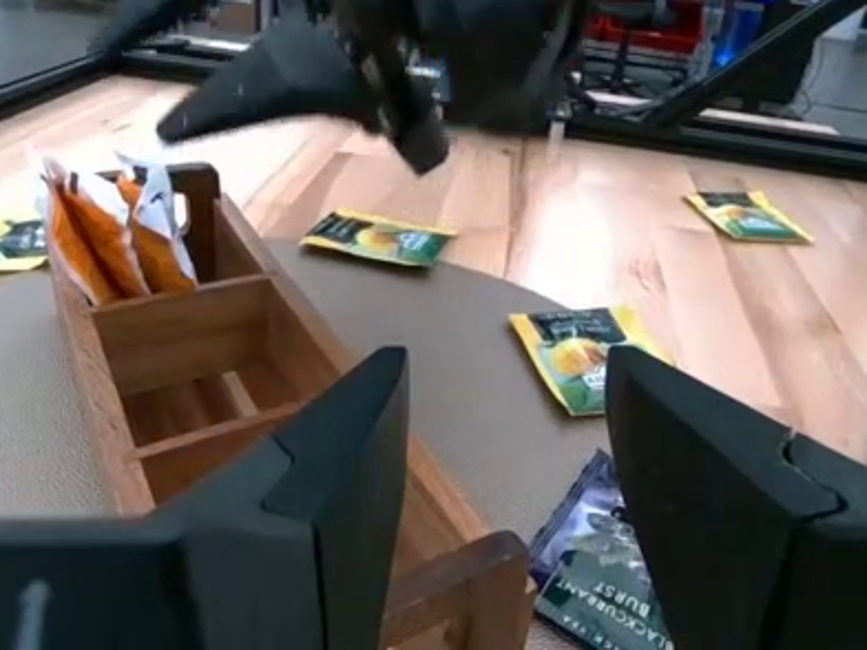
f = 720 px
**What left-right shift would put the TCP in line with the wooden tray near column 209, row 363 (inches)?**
Left 3.9 in

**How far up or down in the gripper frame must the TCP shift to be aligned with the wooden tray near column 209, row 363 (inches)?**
Down 2.8 in

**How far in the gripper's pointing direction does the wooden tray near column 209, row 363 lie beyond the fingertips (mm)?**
Approx. 138 mm

